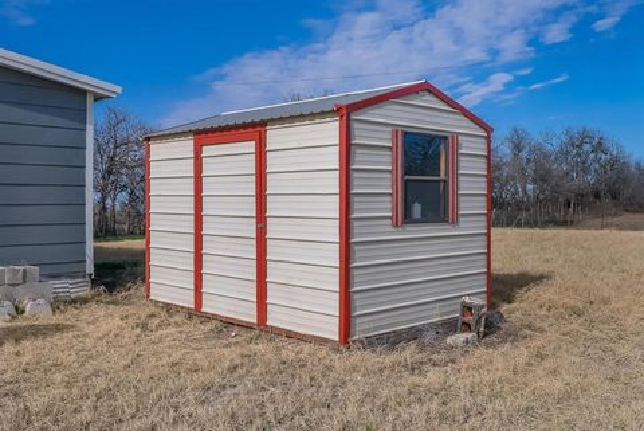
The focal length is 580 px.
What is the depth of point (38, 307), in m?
6.64
